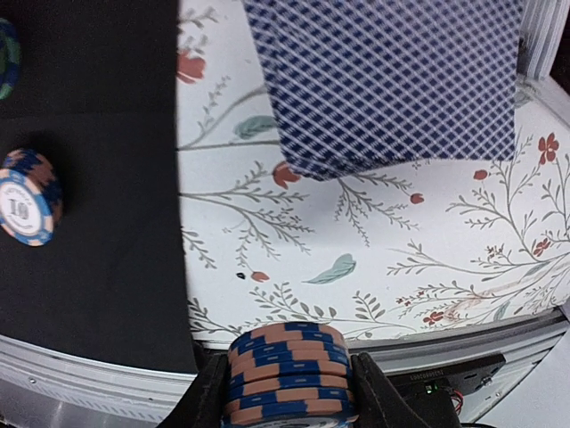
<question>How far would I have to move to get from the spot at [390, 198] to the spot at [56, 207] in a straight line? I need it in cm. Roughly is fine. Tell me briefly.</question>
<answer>approx 15 centimeters</answer>
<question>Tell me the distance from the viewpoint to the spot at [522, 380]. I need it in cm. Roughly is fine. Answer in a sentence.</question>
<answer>The camera is 29 centimeters from the spot at [522, 380].</answer>
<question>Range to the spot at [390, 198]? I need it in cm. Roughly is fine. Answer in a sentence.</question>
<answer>The camera is 13 centimeters from the spot at [390, 198].</answer>
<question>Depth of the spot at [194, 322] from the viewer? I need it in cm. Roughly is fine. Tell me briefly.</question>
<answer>Approximately 17 centimeters.</answer>
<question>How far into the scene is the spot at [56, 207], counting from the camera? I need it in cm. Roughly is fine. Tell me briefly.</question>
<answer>Somewhere near 11 centimeters.</answer>
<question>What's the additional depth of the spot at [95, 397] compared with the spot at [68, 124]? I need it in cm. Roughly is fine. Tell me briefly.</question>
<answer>Estimated 13 centimeters.</answer>
